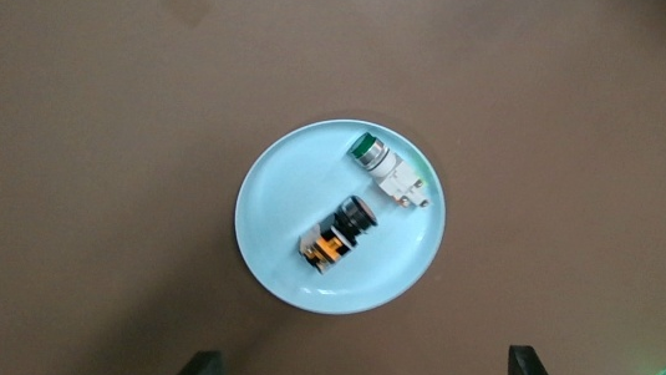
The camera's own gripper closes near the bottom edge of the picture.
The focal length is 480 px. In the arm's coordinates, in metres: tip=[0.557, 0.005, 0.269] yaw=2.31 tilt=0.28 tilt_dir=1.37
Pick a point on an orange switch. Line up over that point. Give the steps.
Orange switch: pixel (336, 234)
Spot straight below the gripper: (333, 151)
Error right in the picture ≈ -0.003 m
Error up in the picture ≈ -0.064 m
Picture right, in the arm's axes = (cos(yaw), sin(yaw)) = (cos(2.31), sin(2.31)) = (-0.674, 0.739)
Picture up, in the arm's axes = (-sin(yaw), cos(yaw)) = (-0.739, -0.674)
Move = error right * picture right + error up * picture up = -0.003 * (-0.674, 0.739) + (-0.064) * (-0.739, -0.674) = (0.049, 0.041) m
Goal = tip + move = (0.557, 0.005) + (0.049, 0.041) = (0.606, 0.046) m
Length of the move = sqrt(0.049^2 + 0.041^2) = 0.064 m
Lined up to begin with (within 0.02 m)? 0.064 >= 0.02, so no
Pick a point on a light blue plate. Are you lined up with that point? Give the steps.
Light blue plate: pixel (272, 232)
Spot straight below the gripper: (333, 151)
Error right in the picture ≈ -0.060 m
Error up in the picture ≈ -0.070 m
Picture right, in the arm's axes = (cos(yaw), sin(yaw)) = (cos(2.31), sin(2.31)) = (-0.674, 0.739)
Picture up, in the arm's axes = (-sin(yaw), cos(yaw)) = (-0.739, -0.674)
Move = error right * picture right + error up * picture up = -0.060 * (-0.674, 0.739) + (-0.070) * (-0.739, -0.674) = (0.092, 0.003) m
Goal = tip + move = (0.557, 0.005) + (0.092, 0.003) = (0.649, 0.008) m
Length of the move = sqrt(0.092^2 + 0.003^2) = 0.092 m
Lined up (within 0.02 m)? 0.092 >= 0.02, so no
